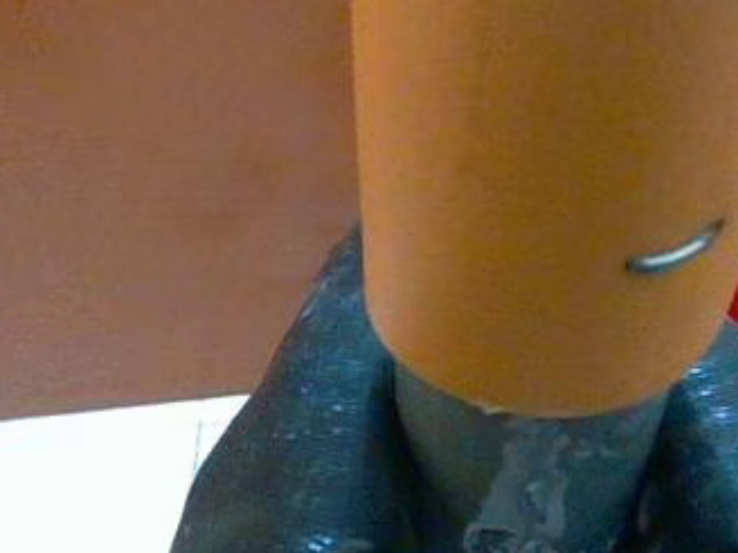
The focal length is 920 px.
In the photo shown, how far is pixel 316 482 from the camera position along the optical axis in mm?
62

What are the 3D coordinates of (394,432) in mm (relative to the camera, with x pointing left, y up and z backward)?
(-2, -12, -69)

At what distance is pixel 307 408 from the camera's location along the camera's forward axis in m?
0.066

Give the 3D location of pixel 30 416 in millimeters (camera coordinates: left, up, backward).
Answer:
(376, -156, -1059)

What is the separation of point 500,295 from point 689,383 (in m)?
0.021

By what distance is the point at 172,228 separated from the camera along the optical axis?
0.902 meters

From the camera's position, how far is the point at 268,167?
0.867 m

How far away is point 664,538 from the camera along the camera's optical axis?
6.6 centimetres

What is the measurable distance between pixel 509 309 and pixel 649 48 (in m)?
0.019

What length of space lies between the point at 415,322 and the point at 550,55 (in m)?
0.019

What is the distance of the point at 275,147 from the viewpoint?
0.853 metres

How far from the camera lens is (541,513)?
6.8 cm

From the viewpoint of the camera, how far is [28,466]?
1.018 meters

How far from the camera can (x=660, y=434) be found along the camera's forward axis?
6.8 centimetres

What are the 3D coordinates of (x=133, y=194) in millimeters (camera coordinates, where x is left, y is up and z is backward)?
(218, 77, -874)

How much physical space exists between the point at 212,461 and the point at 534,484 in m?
0.023
